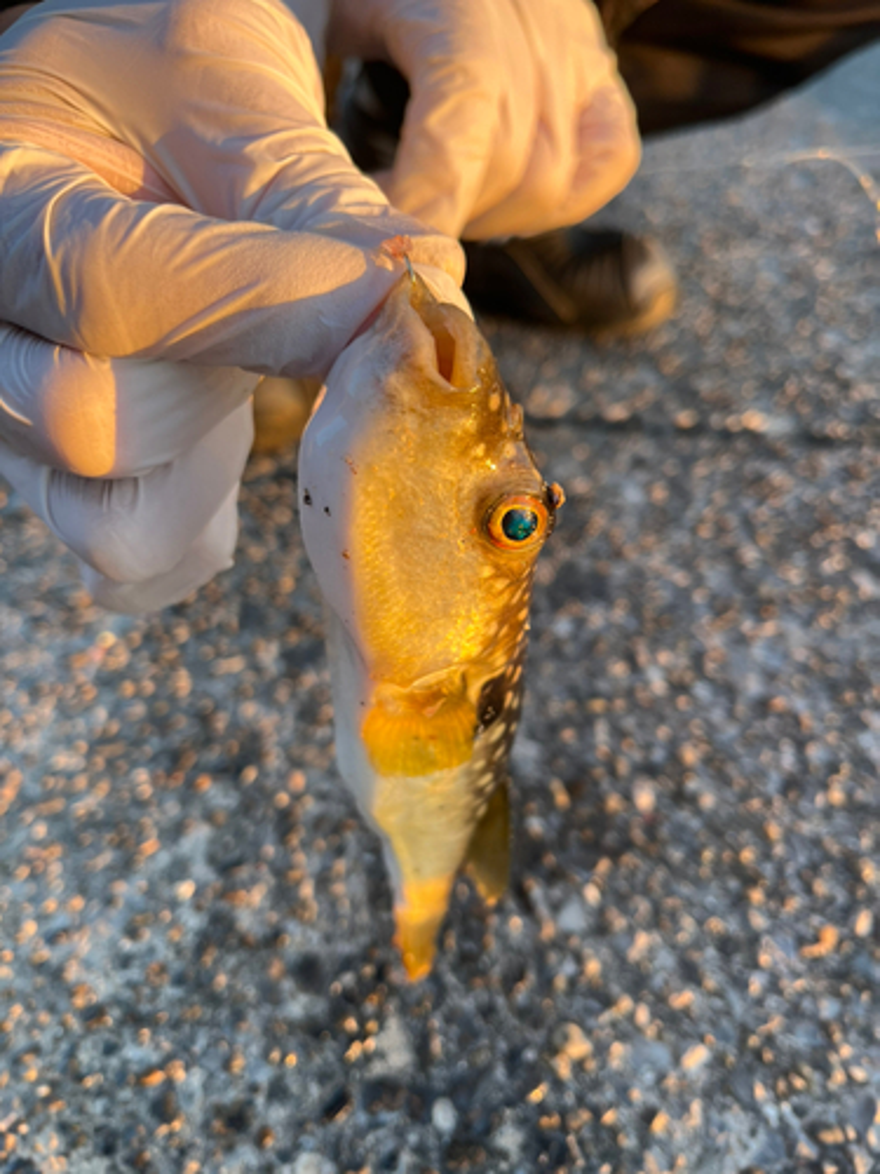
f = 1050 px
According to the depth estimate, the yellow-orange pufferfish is 191mm from the camera.
